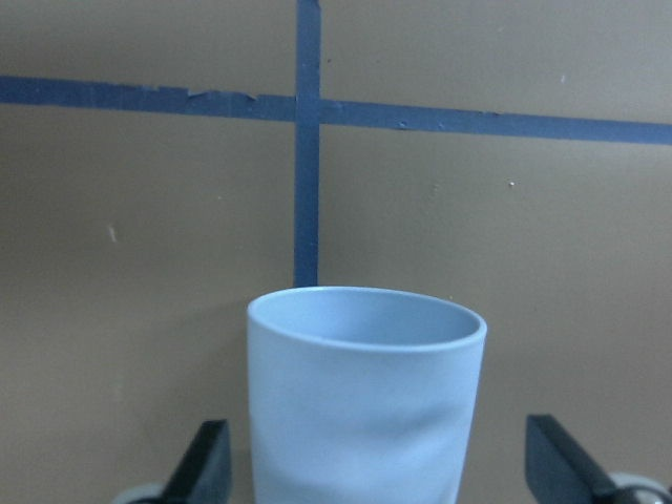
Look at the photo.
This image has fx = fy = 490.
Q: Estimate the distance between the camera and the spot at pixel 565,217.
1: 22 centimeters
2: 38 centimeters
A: 1
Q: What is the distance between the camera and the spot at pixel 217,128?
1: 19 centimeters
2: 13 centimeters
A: 1
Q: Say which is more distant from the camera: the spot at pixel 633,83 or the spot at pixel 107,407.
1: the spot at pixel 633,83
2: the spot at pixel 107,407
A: 1
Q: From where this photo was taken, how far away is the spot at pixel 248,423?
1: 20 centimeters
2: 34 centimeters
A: 1
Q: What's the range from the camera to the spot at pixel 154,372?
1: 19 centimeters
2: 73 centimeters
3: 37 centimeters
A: 1
